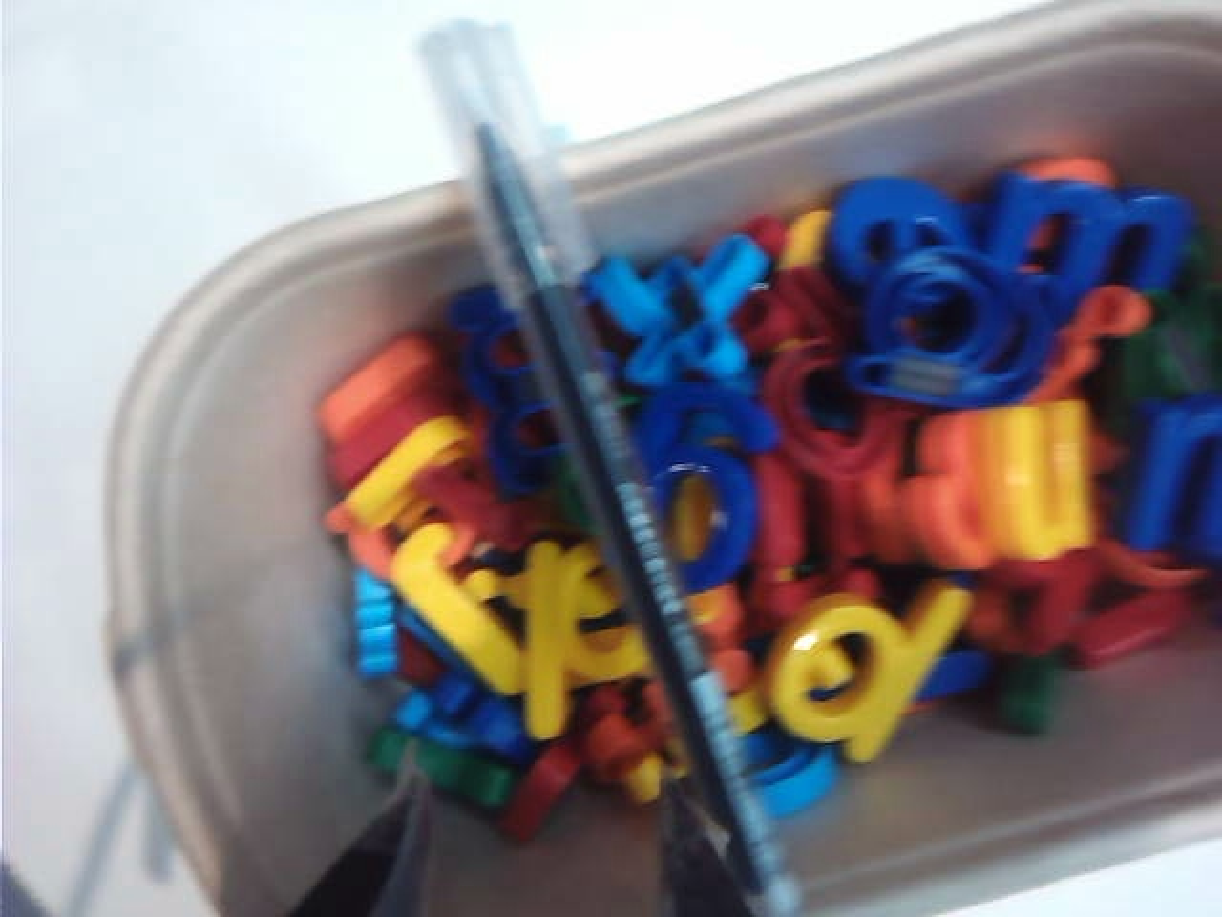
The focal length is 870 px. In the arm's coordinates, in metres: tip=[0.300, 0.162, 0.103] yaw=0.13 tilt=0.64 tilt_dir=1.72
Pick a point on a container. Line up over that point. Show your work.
Container: at (252, 717)
Going straight down, the gripper lands at: (573, 710)
Error right in the picture ≈ -0.047 m
Error up in the picture ≈ 0.000 m
Picture right, in the arm's axes = (cos(yaw), sin(yaw)) = (cos(0.13), sin(0.13)) = (0.992, 0.130)
Picture up, in the arm's axes = (-sin(yaw), cos(yaw)) = (-0.130, 0.992)
Move = error right · picture right + error up · picture up = -0.047 · (0.992, 0.130) + 0.000 · (-0.130, 0.992) = (-0.047, -0.006) m
New position = tip + move = (0.300, 0.162) + (-0.047, -0.006) = (0.253, 0.156) m
Distance to move = √((-0.047)² + (-0.006)²) = 0.047 m
Lined up to begin with (within 0.02 m)? 0.047 ≥ 0.02, so no
